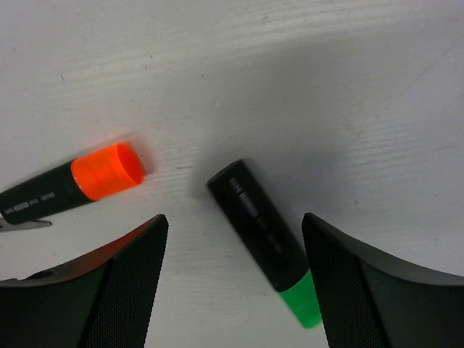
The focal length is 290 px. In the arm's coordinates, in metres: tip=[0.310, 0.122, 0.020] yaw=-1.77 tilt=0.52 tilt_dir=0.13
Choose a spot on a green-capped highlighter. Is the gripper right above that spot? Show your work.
Green-capped highlighter: pixel (264, 233)
Going straight down, the gripper lands at: (235, 212)
Offset right in the image ≈ 0.016 m
Offset up in the image ≈ -0.010 m
Image right, in the arm's axes = (cos(yaw), sin(yaw)) = (cos(-1.77), sin(-1.77)) = (-0.198, -0.980)
Image up, in the arm's axes = (-sin(yaw), cos(yaw)) = (0.980, -0.198)
Move = offset right * image right + offset up * image up = 0.016 * (-0.198, -0.980) + (-0.010) * (0.980, -0.198) = (-0.013, -0.014) m
New position = tip + move = (0.310, 0.122) + (-0.013, -0.014) = (0.297, 0.108) m
Length of the move = sqrt((-0.013)^2 + (-0.014)^2) = 0.019 m
Lined up (within 0.02 m)? 0.019 < 0.02, so yes
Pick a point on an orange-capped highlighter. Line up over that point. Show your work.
Orange-capped highlighter: pixel (112, 170)
Going straight down, the gripper lands at: (235, 212)
Offset right in the image ≈ -0.066 m
Offset up in the image ≈ 0.019 m
Image right, in the arm's axes = (cos(yaw), sin(yaw)) = (cos(-1.77), sin(-1.77)) = (-0.198, -0.980)
Image up, in the arm's axes = (-sin(yaw), cos(yaw)) = (0.980, -0.198)
Move = offset right * image right + offset up * image up = -0.066 * (-0.198, -0.980) + 0.019 * (0.980, -0.198) = (0.032, 0.061) m
New position = tip + move = (0.310, 0.122) + (0.032, 0.061) = (0.342, 0.183) m
Length of the move = sqrt(0.032^2 + 0.061^2) = 0.069 m
Lined up before moving (within 0.02 m)? 0.069 >= 0.02, so no
